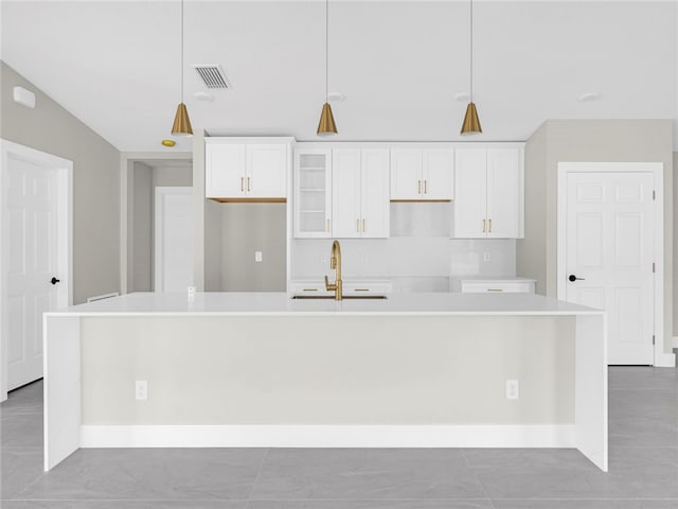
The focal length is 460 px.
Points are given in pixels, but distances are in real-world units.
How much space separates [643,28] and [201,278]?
4305 mm

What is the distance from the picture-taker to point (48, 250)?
425 centimetres

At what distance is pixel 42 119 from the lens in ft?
13.2

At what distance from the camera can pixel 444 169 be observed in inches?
197

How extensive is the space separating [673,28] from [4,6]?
15.3 feet

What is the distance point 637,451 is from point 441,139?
11.0 ft

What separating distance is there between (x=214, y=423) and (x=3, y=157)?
271 cm

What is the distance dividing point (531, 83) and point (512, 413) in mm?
2711

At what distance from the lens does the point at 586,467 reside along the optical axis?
7.96 ft

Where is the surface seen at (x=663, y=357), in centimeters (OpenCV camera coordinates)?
(317, 101, 447)

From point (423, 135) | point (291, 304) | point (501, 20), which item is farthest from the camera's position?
point (423, 135)

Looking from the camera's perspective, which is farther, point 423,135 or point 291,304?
point 423,135

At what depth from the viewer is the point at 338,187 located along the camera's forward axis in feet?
16.4

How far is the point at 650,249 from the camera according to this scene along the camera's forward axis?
4.47 metres

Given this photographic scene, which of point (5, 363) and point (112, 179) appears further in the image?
point (112, 179)

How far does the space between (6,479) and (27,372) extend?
6.35 ft

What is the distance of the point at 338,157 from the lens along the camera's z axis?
5.00 m

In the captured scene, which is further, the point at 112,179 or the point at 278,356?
the point at 112,179

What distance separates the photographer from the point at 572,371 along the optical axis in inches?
105

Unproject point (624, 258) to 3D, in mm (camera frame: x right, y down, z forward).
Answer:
(2800, 36, 4488)

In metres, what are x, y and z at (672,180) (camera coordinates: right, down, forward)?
(3.25, -0.72, 4.47)

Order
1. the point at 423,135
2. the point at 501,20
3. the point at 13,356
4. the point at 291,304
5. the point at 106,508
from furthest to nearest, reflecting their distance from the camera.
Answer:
the point at 423,135 > the point at 13,356 > the point at 501,20 > the point at 291,304 > the point at 106,508

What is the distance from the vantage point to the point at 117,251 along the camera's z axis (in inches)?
211
